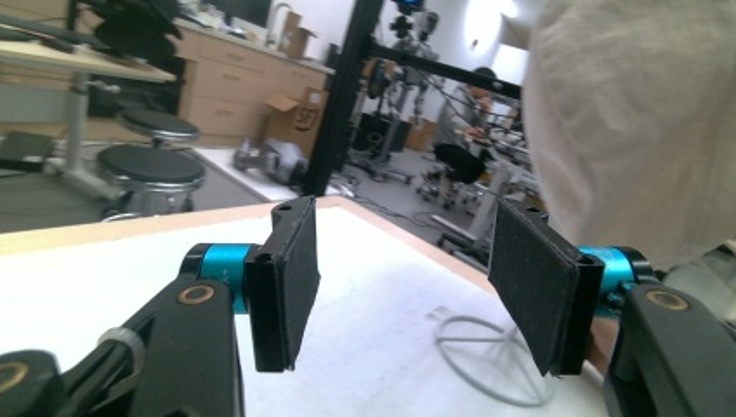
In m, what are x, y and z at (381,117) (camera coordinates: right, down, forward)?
(0.146, -1.044, 4.318)

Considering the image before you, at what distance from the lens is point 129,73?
141.9cm

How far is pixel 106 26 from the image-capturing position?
1379mm

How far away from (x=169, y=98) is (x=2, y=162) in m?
1.189

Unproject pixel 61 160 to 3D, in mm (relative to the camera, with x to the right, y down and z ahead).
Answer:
(-1512, -236, 1841)

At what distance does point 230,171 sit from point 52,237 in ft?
7.638

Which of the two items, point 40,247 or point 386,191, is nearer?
point 40,247

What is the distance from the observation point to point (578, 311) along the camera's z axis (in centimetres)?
7.1

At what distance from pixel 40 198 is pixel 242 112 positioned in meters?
1.762

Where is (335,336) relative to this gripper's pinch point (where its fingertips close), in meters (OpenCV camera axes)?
(-0.042, 0.122, 0.269)

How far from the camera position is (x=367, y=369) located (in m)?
0.354

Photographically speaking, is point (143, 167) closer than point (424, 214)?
Yes

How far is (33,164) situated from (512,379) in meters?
2.254

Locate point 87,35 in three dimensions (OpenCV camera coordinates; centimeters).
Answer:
(-122.8, -75.6, 163.4)

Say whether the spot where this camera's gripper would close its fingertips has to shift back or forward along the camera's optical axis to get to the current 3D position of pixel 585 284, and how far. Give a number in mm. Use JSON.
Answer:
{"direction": "back", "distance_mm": 44}

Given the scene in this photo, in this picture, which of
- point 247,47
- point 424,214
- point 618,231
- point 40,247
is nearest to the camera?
point 618,231

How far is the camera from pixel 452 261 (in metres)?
0.661

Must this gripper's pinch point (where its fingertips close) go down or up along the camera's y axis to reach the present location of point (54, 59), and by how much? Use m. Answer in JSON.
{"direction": "up", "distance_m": 0.480}

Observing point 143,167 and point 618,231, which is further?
point 143,167

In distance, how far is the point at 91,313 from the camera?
1.011 feet

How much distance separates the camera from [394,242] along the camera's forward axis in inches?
26.11

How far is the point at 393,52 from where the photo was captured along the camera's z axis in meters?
1.340

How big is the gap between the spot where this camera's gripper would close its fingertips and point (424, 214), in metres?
3.284

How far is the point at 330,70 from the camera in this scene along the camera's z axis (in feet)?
12.404

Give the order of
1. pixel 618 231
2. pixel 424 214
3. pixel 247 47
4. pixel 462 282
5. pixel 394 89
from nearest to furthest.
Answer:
pixel 618 231 < pixel 462 282 < pixel 247 47 < pixel 424 214 < pixel 394 89

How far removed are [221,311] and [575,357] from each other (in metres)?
0.067

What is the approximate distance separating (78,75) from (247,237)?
1704 mm
